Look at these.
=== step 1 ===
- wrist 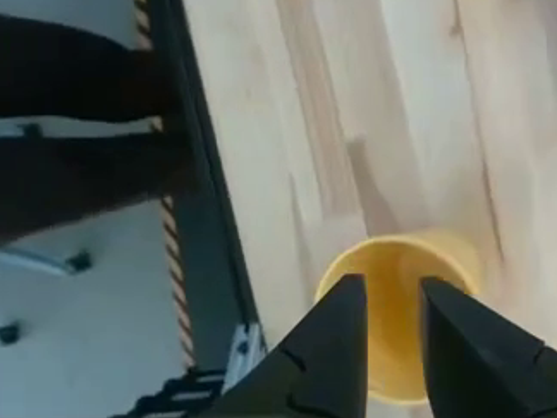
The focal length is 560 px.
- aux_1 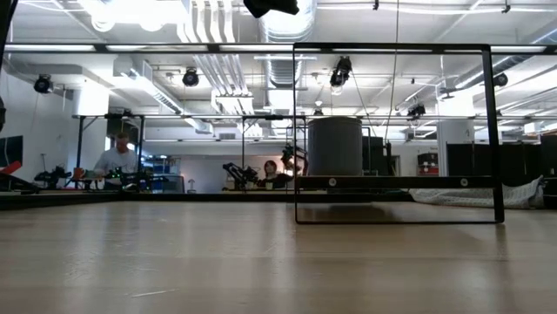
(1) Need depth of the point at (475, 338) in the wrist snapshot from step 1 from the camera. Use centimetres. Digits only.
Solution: 7.7
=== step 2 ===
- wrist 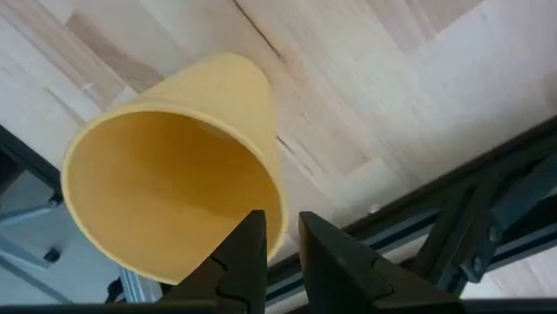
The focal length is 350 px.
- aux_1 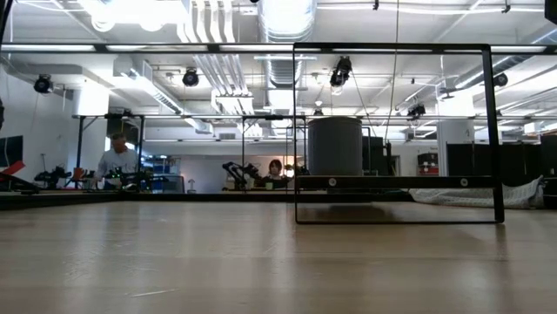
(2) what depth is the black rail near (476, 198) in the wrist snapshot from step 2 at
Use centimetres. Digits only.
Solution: 20.2
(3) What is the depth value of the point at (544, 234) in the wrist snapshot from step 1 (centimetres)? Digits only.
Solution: 31.9
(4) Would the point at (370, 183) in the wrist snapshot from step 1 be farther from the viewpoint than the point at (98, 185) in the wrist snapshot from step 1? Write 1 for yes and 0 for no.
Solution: 0
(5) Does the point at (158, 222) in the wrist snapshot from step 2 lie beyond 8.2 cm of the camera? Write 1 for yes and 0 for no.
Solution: 1
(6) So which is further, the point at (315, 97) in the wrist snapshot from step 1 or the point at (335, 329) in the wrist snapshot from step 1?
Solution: point at (315, 97) in the wrist snapshot from step 1
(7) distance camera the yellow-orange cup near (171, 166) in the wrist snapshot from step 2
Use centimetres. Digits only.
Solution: 17.7
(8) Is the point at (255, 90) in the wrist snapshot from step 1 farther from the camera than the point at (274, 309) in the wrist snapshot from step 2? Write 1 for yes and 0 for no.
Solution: 1
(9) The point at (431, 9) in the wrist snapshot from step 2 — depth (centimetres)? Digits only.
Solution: 18.2
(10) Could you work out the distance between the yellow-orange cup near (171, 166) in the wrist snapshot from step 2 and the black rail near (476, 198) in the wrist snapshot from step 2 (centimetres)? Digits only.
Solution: 16.6
